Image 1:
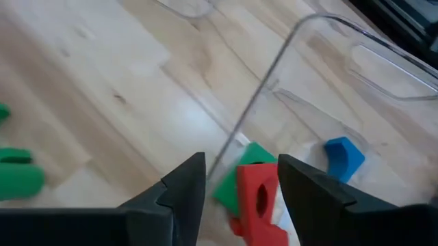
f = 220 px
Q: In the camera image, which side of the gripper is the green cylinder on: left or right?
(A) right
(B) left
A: B
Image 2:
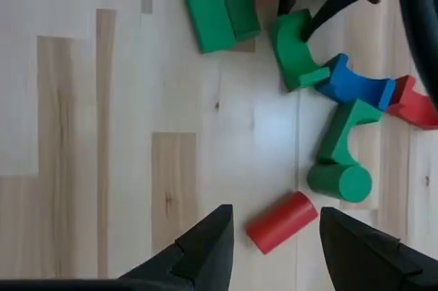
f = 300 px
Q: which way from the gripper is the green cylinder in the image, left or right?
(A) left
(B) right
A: B
